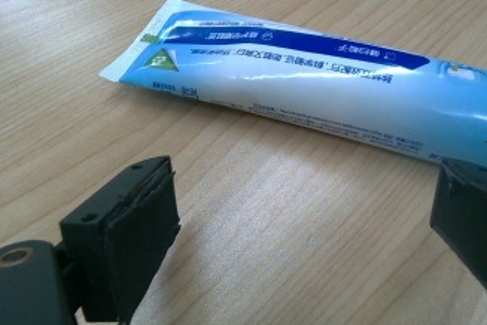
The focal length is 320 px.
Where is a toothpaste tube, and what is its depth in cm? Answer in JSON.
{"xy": [432, 108], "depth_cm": 11.2}
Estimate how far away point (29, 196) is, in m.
0.12
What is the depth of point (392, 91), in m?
0.11
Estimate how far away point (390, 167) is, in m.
0.14
